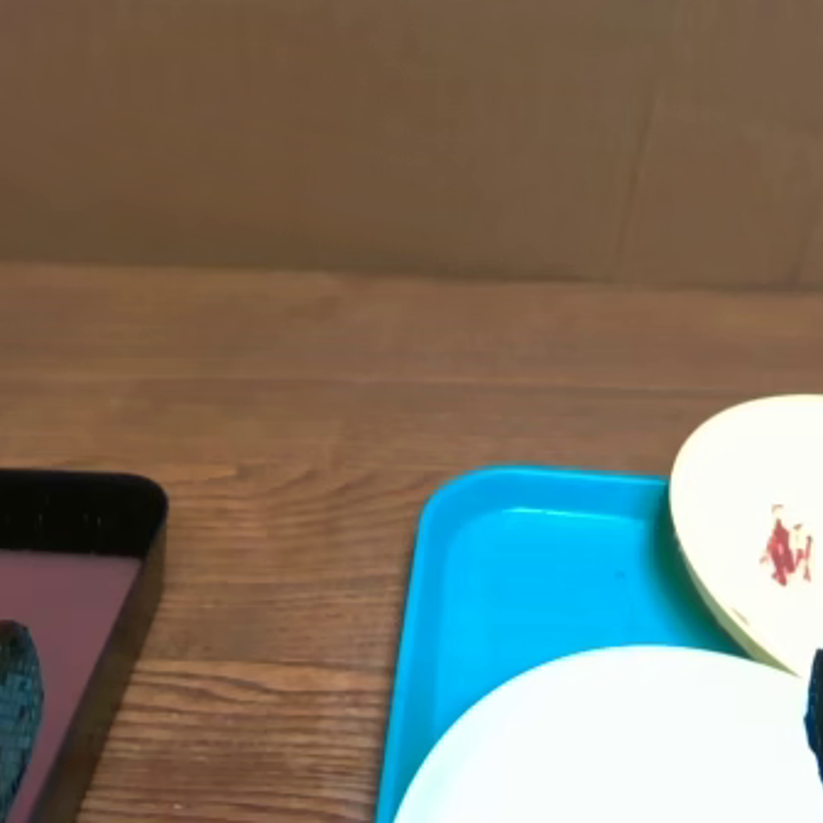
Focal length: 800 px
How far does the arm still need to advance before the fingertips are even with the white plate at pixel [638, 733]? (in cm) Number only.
11.5
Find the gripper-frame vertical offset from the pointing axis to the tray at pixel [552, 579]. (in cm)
down 15.0
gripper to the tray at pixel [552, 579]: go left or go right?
right
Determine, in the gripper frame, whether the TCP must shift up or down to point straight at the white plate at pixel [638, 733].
down
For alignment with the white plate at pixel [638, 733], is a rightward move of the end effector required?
Yep
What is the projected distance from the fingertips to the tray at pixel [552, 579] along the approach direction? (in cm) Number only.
19.6
